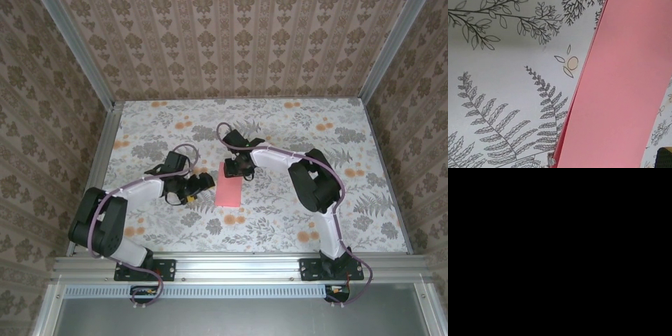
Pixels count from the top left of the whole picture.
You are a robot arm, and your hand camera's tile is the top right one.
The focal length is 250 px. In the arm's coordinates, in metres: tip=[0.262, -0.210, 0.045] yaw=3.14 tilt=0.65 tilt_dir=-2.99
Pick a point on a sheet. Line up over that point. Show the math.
Sheet: at (625, 74)
Going straight down, the gripper lands at: (507, 123)
Error right in the image ≈ 0.085 m
Error up in the image ≈ 0.003 m
Image right, in the arm's axes = (cos(yaw), sin(yaw)) = (cos(3.14), sin(3.14)) = (-1.000, 0.002)
Image up, in the arm's axes = (-sin(yaw), cos(yaw)) = (-0.002, -1.000)
Move = error right * image right + error up * image up = 0.085 * (-1.000, 0.002) + 0.003 * (-0.002, -1.000) = (-0.085, -0.003) m
Goal = tip + move = (0.262, -0.210) + (-0.085, -0.003) = (0.177, -0.213) m
Distance to move = sqrt((-0.085)^2 + (-0.003)^2) = 0.085 m
Lined up before moving (within 0.02 m)? 0.085 >= 0.02, so no
